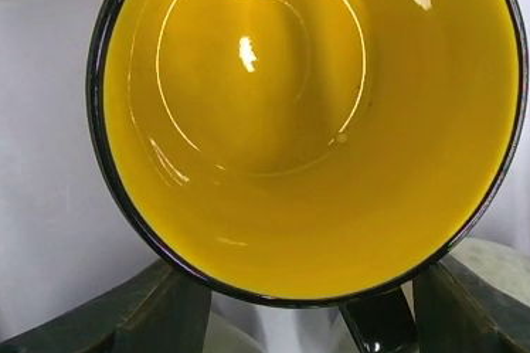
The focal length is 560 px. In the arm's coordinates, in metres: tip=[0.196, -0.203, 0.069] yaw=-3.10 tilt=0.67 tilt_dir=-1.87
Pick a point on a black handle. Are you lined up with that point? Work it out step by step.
Black handle: at (380, 321)
Spot straight below the gripper: (308, 251)
Offset right in the picture ≈ 0.013 m
Offset up in the picture ≈ -0.013 m
Picture right, in the arm's axes = (cos(yaw), sin(yaw)) = (cos(-3.10), sin(-3.10)) = (-0.999, -0.042)
Picture up, in the arm's axes = (-sin(yaw), cos(yaw)) = (0.042, -0.999)
Move = offset right × picture right + offset up × picture up = 0.013 × (-0.999, -0.042) + (-0.013) × (0.042, -0.999) = (-0.014, 0.012) m
Target = tip + move = (0.196, -0.203) + (-0.014, 0.012) = (0.182, -0.191) m
Distance to move = √((-0.014)² + 0.012²) = 0.018 m
Lined up (within 0.02 m)? 0.018 < 0.02, so yes
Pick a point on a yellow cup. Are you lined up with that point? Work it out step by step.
Yellow cup: at (308, 57)
Spot straight below the gripper: (308, 251)
Offset right in the picture ≈ 0.008 m
Offset up in the picture ≈ 0.050 m
Picture right, in the arm's axes = (cos(yaw), sin(yaw)) = (cos(-3.10), sin(-3.10)) = (-0.999, -0.042)
Picture up, in the arm's axes = (-sin(yaw), cos(yaw)) = (0.042, -0.999)
Move = offset right × picture right + offset up × picture up = 0.008 × (-0.999, -0.042) + 0.050 × (0.042, -0.999) = (-0.006, -0.050) m
Target = tip + move = (0.196, -0.203) + (-0.006, -0.050) = (0.190, -0.253) m
Distance to move = √((-0.006)² + (-0.050)²) = 0.050 m
Lined up (within 0.02 m)? 0.050 ≥ 0.02, so no
